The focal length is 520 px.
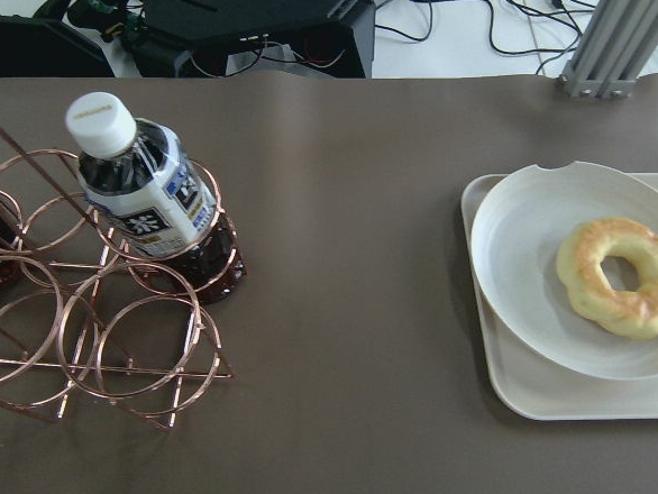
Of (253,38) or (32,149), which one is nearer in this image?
(32,149)

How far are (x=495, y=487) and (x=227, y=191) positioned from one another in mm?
338

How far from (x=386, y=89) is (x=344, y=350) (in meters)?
0.293

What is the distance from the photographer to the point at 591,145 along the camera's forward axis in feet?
1.723

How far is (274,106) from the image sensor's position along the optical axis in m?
0.550

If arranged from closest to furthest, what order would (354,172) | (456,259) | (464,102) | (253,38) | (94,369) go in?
(94,369) → (456,259) → (354,172) → (464,102) → (253,38)

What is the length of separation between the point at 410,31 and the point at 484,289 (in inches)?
18.81

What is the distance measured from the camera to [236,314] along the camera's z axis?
44.2 centimetres

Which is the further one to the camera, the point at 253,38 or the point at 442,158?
the point at 253,38

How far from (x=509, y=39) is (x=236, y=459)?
2.180ft

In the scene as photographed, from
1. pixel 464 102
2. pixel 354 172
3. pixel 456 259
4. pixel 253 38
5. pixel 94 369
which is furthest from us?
pixel 253 38

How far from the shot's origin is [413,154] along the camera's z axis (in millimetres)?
521

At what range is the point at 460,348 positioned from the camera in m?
0.426

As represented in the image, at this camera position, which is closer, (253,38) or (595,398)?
(595,398)

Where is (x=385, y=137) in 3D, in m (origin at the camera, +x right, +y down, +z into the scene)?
(0.058, -0.112, 0.531)

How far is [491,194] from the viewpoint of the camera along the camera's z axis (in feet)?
1.516

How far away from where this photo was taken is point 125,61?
27.15 inches

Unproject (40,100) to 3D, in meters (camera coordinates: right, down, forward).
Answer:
(-0.308, -0.157, 0.556)

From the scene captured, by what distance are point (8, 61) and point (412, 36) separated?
51.9cm

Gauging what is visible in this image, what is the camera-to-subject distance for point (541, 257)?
1.503 ft

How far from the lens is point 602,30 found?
0.480 meters

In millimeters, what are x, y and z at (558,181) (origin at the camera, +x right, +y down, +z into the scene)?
(213, -61, 483)

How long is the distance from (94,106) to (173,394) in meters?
0.236
